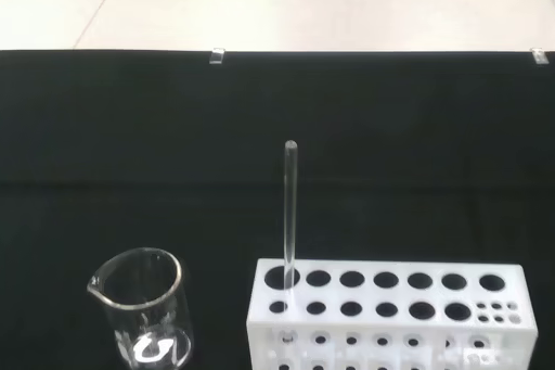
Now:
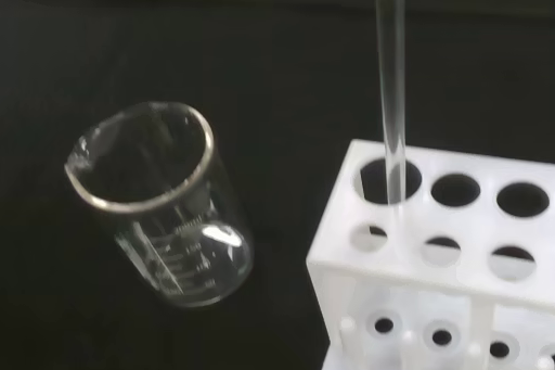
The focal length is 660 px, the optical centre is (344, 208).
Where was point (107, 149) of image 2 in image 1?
[107, 280]
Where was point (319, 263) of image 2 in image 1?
[253, 322]
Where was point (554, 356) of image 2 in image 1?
[379, 368]
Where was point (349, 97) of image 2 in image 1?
[237, 241]
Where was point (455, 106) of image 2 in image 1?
[305, 241]
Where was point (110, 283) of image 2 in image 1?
out of view
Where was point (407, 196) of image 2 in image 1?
[294, 284]
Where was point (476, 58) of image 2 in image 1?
[313, 212]
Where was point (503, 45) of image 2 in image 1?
[328, 203]
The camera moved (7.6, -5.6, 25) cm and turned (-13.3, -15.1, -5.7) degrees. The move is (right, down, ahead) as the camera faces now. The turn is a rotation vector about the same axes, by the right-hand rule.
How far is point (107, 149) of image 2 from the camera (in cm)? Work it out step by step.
Match in image 1: (107, 280)
Lens distortion: small
Without the rotation = (107, 280) rotated by (13.3, 15.1, 5.7) degrees = (292, 111)
Shift in x = 292 - 107 = 185 px
Pixels from centre = 292 - 344 = -52 px
Depth = (focal length × move right - pixels from centre × move ahead) / shift = (660 × 7.6 - (-52) × 25) / 185 = (5016 - (-1300)) / 185 = 6316 / 185 = 34.1 cm
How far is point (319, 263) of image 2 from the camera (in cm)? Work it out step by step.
Match in image 1: (253, 322)
Lens distortion: small
Without the rotation = (253, 322) rotated by (13.3, 15.1, 5.7) degrees = (425, 166)
Shift in x = 425 - 319 = 106 px
Pixels from centre = 425 - 344 = 81 px
Depth = (focal length × move right - pixels from centre × move ahead) / shift = (660 × 7.6 - 81 × 25) / 106 = (5016 - 2025) / 106 = 2991 / 106 = 28.2 cm
